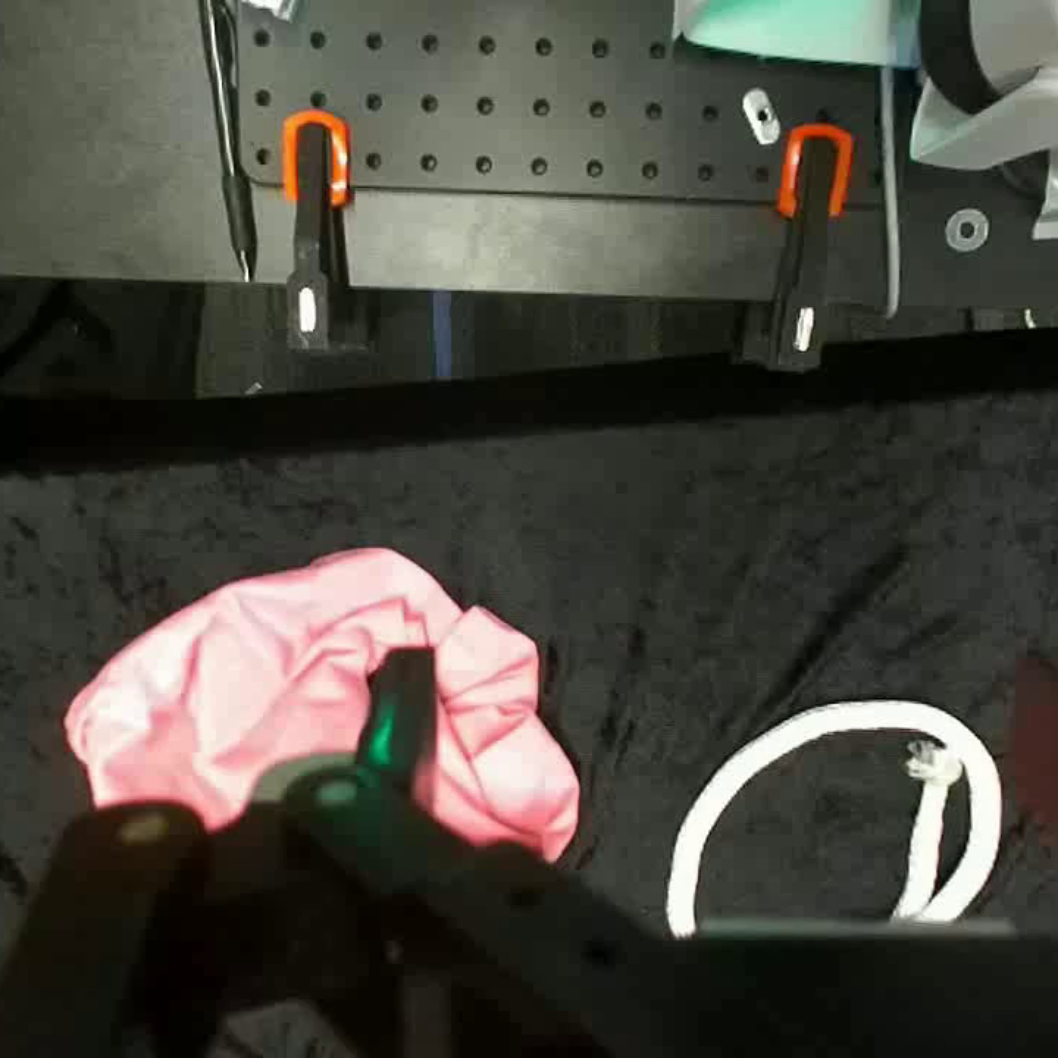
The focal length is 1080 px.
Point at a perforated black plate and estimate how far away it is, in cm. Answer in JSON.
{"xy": [544, 97], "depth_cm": 48.8}
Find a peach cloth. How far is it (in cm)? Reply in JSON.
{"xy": [231, 695], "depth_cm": 54.0}
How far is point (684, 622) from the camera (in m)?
0.550
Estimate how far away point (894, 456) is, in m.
0.524
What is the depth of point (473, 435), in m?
0.534
